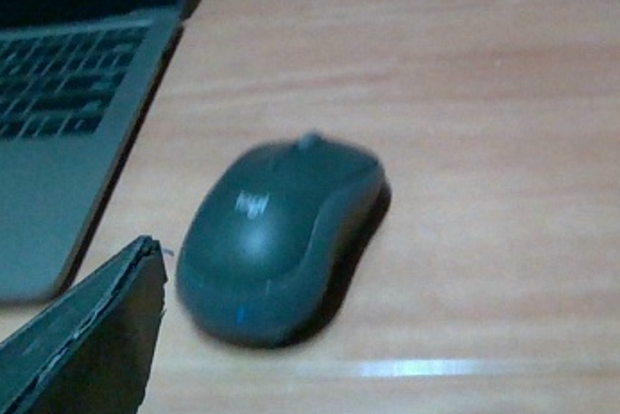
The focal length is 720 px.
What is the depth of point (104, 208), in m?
0.309
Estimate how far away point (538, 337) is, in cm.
23.1
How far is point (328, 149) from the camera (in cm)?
27.5
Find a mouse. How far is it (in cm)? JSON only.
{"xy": [280, 237], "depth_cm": 23.3}
